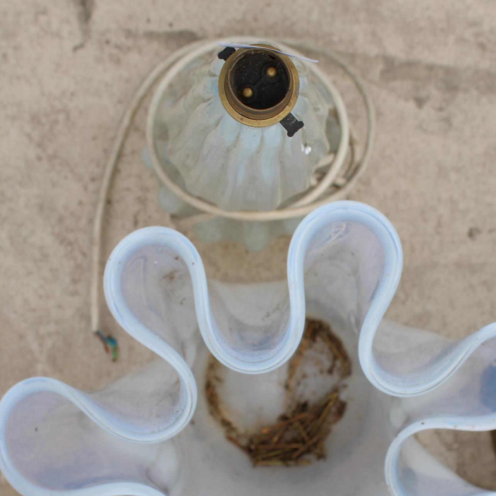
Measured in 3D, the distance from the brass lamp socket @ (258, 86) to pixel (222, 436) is 190 mm.
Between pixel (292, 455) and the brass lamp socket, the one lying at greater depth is pixel (292, 455).
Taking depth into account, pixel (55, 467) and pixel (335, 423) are 152 mm apart.
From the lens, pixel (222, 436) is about 433 mm away.
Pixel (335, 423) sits 437 mm from the camera.
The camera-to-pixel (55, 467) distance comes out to 352 mm.
